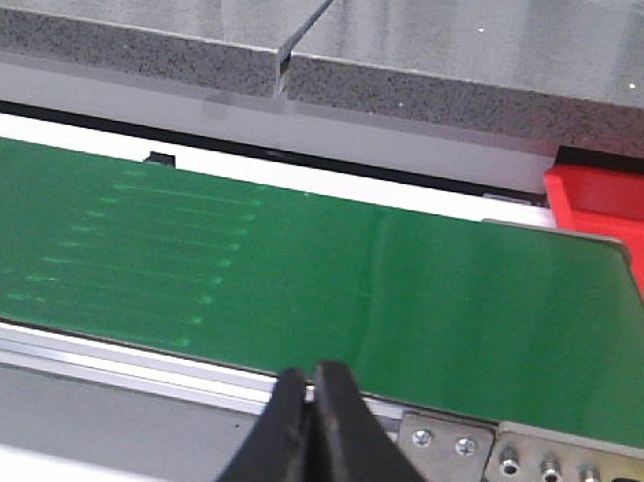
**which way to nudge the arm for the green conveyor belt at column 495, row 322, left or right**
Right

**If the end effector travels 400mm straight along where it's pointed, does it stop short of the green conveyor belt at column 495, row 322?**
No

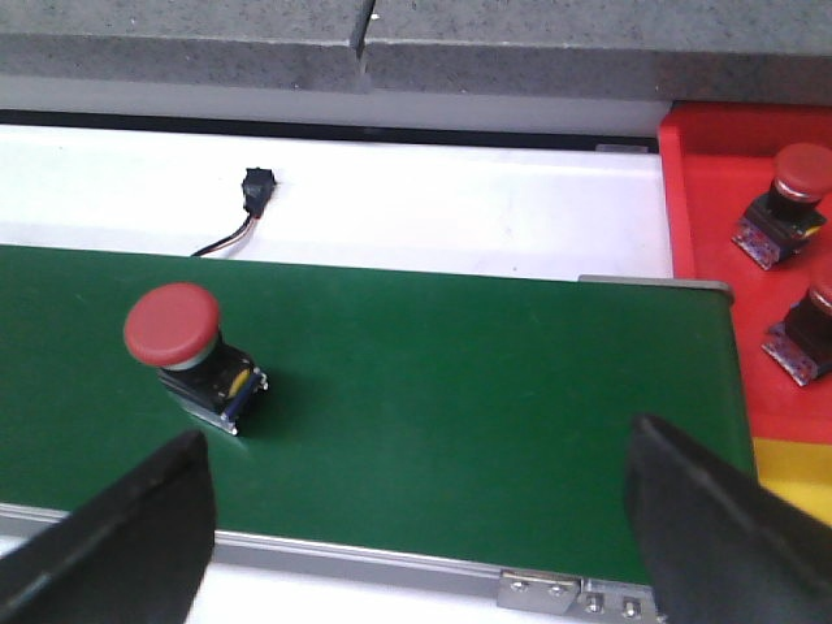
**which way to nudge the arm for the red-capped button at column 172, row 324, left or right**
Left

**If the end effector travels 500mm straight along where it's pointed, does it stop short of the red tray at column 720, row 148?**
No

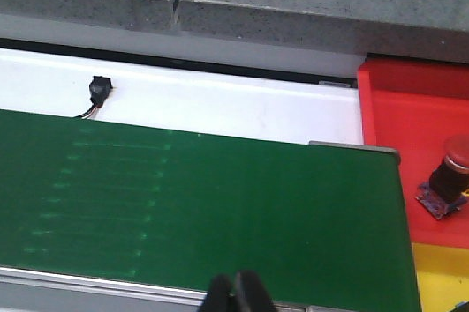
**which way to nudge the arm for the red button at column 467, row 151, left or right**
Right

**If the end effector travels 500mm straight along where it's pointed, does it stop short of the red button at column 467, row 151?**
No

